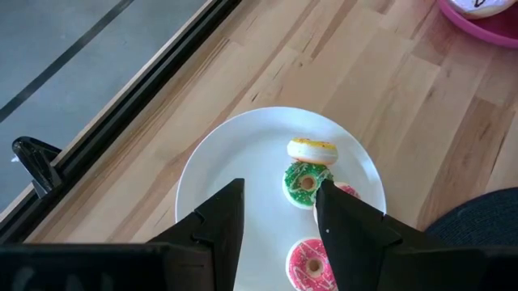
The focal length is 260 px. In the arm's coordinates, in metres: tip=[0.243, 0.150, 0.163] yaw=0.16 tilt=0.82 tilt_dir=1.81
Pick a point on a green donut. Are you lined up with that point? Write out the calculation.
Green donut: at (305, 182)
Going straight down, the gripper lands at: (286, 242)
Gap right in the image ≈ 0.022 m
Gap up in the image ≈ 0.056 m
Image right, in the arm's axes = (cos(yaw), sin(yaw)) = (cos(0.16), sin(0.16)) = (0.987, 0.159)
Image up, in the arm's axes = (-sin(yaw), cos(yaw)) = (-0.159, 0.987)
Move = gap right × image right + gap up × image up = 0.022 × (0.987, 0.159) + 0.056 × (-0.159, 0.987) = (0.013, 0.059) m
Target = tip + move = (0.243, 0.150) + (0.013, 0.059) = (0.256, 0.209) m
Length of the move = √(0.013² + 0.059²) = 0.060 m
Lined up (within 0.02 m)? 0.060 ≥ 0.02, so no
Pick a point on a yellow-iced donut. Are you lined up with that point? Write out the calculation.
Yellow-iced donut: at (312, 149)
Going straight down, the gripper lands at: (286, 242)
Gap right in the image ≈ 0.029 m
Gap up in the image ≈ 0.083 m
Image right, in the arm's axes = (cos(yaw), sin(yaw)) = (cos(0.16), sin(0.16)) = (0.987, 0.159)
Image up, in the arm's axes = (-sin(yaw), cos(yaw)) = (-0.159, 0.987)
Move = gap right × image right + gap up × image up = 0.029 × (0.987, 0.159) + 0.083 × (-0.159, 0.987) = (0.015, 0.087) m
Target = tip + move = (0.243, 0.150) + (0.015, 0.087) = (0.258, 0.237) m
Length of the move = √(0.015² + 0.087²) = 0.088 m
Lined up (within 0.02 m)? 0.088 ≥ 0.02, so no
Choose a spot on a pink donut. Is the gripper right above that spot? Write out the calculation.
Pink donut: at (312, 263)
Going straight down, the gripper lands at: (286, 242)
Gap right in the image ≈ 0.022 m
Gap up in the image ≈ -0.019 m
Image right, in the arm's axes = (cos(yaw), sin(yaw)) = (cos(0.16), sin(0.16)) = (0.987, 0.159)
Image up, in the arm's axes = (-sin(yaw), cos(yaw)) = (-0.159, 0.987)
Move = gap right × image right + gap up × image up = 0.022 × (0.987, 0.159) + (-0.019) × (-0.159, 0.987) = (0.025, -0.015) m
Target = tip + move = (0.243, 0.150) + (0.025, -0.015) = (0.268, 0.135) m
Length of the move = √(0.025² + (-0.015)²) = 0.029 m
Lined up (within 0.02 m)? 0.029 ≥ 0.02, so no
